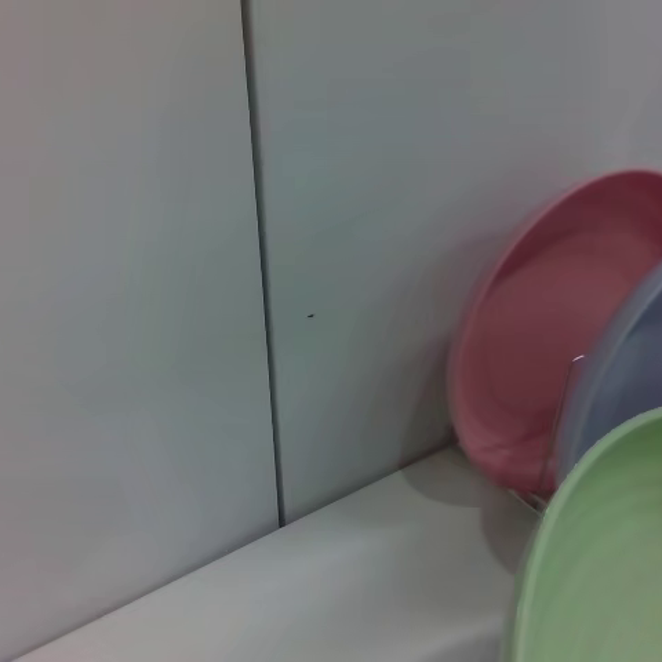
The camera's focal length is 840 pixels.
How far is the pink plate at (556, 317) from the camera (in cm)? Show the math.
True size ≈ 18.0 cm
Edges: (473, 461), (641, 172)
Size in pixels = sqrt((641 - 473)^2 + (461 - 172)^2) = 334 px
Depth = focal length * true size / size in pixels = 840 * 18.0 / 334 = 45.3 cm
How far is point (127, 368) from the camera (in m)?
0.393
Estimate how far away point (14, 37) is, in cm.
30.4
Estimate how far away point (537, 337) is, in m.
0.494
